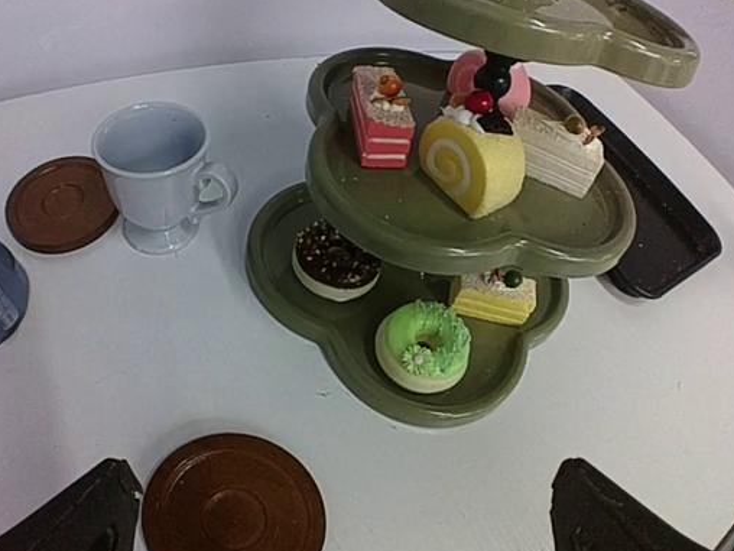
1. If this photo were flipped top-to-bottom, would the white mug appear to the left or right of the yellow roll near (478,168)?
Left.
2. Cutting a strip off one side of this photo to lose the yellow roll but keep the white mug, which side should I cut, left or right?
Right.
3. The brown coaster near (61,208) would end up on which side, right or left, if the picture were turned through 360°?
Left.
